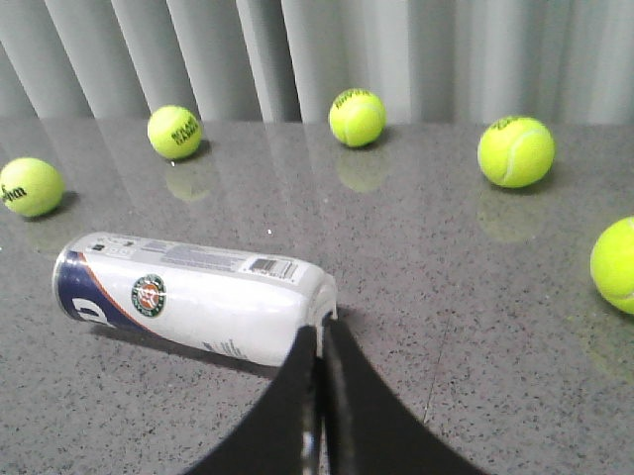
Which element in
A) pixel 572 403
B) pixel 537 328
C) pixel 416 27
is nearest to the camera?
pixel 572 403

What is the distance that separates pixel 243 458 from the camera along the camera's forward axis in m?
0.065

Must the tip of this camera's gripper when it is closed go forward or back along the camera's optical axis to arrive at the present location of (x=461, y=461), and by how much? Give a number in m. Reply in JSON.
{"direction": "back", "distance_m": 0.054}

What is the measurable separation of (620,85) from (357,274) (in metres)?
0.392

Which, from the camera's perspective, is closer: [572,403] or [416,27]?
[572,403]

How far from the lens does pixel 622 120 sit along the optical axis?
57.2 centimetres

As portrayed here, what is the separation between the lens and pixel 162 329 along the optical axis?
34.0 cm

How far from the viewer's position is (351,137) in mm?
590

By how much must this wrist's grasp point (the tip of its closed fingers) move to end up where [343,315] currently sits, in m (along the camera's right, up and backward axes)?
(0.020, -0.037, -0.262)

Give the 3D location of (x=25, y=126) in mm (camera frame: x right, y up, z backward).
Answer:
(-528, 183, -900)

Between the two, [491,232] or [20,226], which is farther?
[20,226]

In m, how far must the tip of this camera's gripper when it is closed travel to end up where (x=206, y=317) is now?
0.218

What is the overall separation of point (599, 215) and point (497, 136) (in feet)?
0.366

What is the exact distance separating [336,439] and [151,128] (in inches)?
24.46

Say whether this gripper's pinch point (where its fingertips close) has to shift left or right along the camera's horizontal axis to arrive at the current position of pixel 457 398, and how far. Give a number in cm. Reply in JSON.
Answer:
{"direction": "right", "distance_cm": 8.5}

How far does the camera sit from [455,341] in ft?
1.114

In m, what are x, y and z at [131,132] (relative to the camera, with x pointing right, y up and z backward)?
(-0.294, 0.151, -0.790)

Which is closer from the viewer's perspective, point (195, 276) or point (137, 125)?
point (195, 276)

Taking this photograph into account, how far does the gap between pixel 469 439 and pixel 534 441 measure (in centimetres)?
3.5

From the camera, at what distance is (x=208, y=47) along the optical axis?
722mm

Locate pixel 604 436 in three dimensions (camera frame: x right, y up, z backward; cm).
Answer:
(16.0, -11.6, -27.0)

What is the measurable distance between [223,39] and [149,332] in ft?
1.657

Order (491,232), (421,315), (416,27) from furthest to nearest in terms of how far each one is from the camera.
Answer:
(416,27) → (491,232) → (421,315)

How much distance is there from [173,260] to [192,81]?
0.483 metres

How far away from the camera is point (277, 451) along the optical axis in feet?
0.217

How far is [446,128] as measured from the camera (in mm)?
622

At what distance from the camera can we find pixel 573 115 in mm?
606
